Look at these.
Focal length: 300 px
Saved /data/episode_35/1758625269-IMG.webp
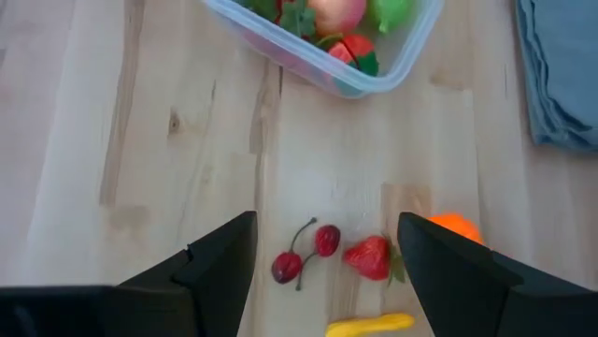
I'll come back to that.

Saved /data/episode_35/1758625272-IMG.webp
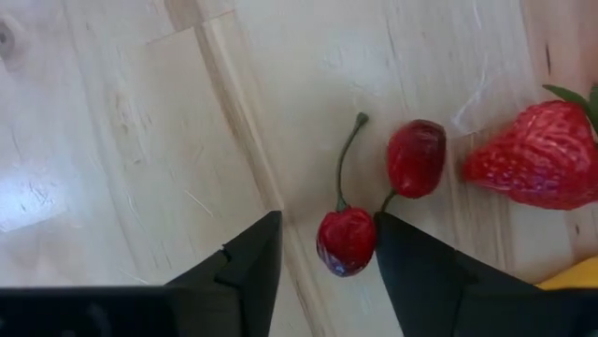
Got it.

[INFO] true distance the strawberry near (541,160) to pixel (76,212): 6.3 inches
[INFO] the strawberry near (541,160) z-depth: 3.2 inches
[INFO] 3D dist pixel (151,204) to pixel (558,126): 5.2 inches
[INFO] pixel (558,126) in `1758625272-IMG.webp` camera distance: 3.1 inches
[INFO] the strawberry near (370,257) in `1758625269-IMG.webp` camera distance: 8.5 inches
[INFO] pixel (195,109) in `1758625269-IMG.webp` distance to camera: 9.7 inches
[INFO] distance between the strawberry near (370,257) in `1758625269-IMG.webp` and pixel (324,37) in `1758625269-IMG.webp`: 6.6 inches
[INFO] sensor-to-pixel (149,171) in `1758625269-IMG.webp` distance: 9.2 inches
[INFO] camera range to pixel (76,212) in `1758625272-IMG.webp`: 4.6 inches
